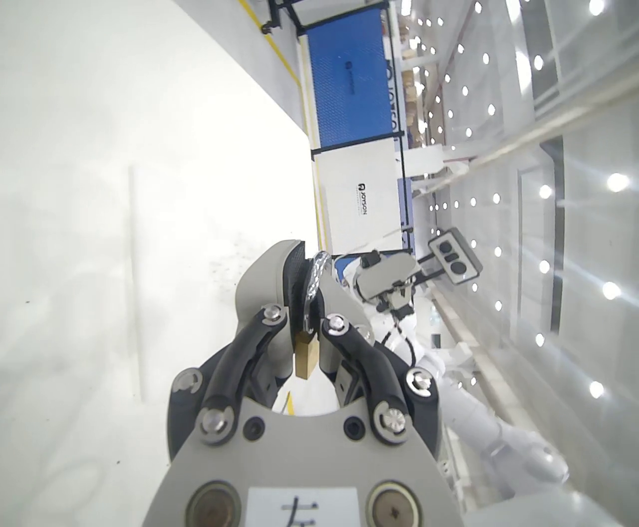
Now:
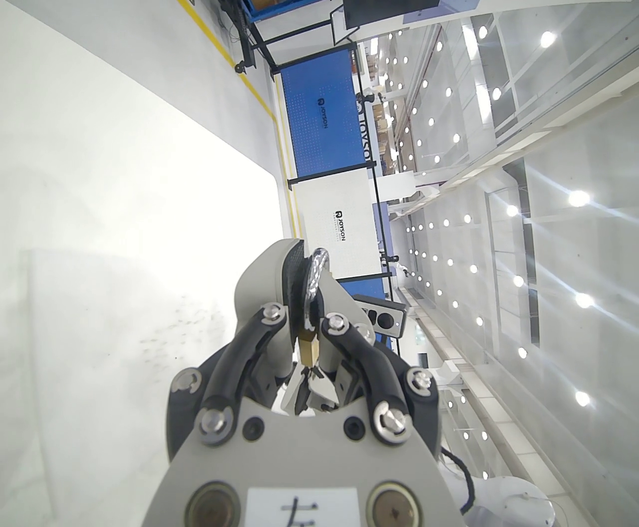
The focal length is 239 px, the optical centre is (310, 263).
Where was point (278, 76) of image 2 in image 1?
[304, 37]
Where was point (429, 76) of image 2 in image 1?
[465, 40]
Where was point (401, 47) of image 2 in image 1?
[435, 7]
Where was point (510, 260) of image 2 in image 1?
[538, 244]
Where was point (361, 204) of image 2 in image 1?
[385, 178]
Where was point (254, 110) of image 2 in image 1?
[279, 74]
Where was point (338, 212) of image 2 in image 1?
[361, 185]
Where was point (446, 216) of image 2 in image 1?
[473, 195]
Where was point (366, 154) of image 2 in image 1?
[393, 125]
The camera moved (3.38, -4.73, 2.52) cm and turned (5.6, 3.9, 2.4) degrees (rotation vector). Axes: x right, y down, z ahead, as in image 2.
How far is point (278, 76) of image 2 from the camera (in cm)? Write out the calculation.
Same point in image 1: (304, 37)
Lens distortion: too large to triangulate
Depth by eye ≈ 320.4 cm
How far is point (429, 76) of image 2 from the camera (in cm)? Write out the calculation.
Same point in image 1: (465, 40)
Lens distortion: too large to triangulate
Depth by eye ≈ 579.2 cm
